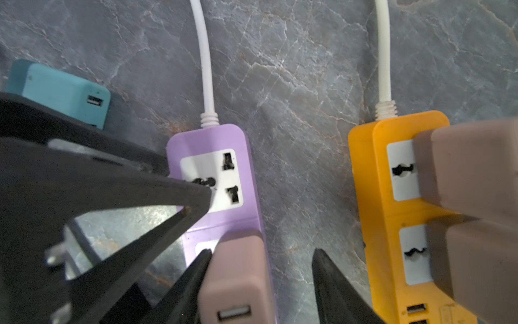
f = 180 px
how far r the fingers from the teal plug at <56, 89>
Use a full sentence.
Measured from the fingertips, the teal plug at <56, 89> is 6.3 inches away.
